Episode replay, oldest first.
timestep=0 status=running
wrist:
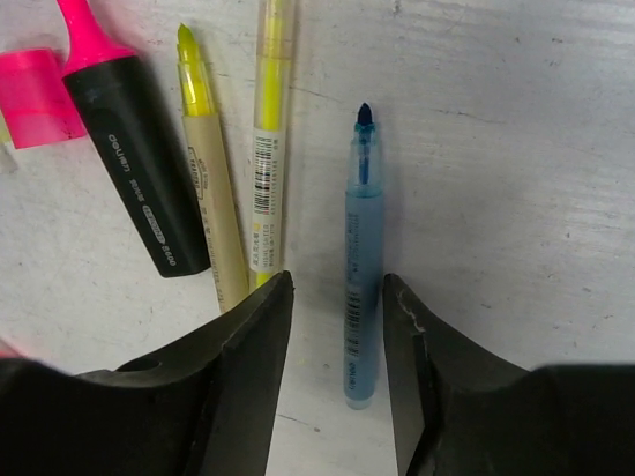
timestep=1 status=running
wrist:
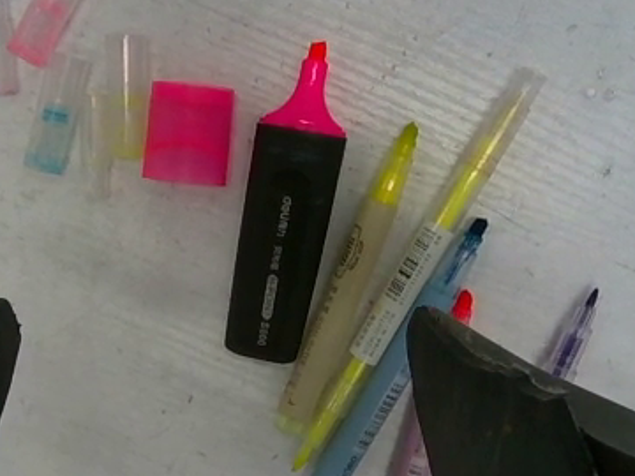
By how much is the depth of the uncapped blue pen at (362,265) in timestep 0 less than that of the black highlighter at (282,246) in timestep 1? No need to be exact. 67 mm
